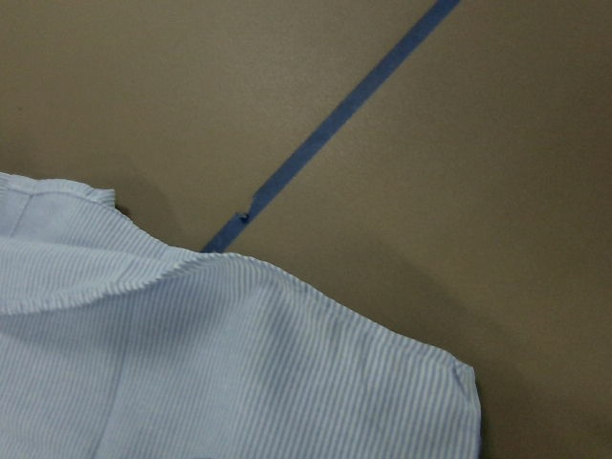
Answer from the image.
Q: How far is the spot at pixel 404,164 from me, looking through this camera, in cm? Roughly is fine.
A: Approximately 21 cm.
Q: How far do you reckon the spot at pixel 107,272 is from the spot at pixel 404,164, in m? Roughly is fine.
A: About 0.15 m apart.
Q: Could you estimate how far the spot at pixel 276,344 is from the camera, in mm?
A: It's roughly 188 mm from the lens.
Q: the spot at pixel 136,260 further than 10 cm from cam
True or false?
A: true
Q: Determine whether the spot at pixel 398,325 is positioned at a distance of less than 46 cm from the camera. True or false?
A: true
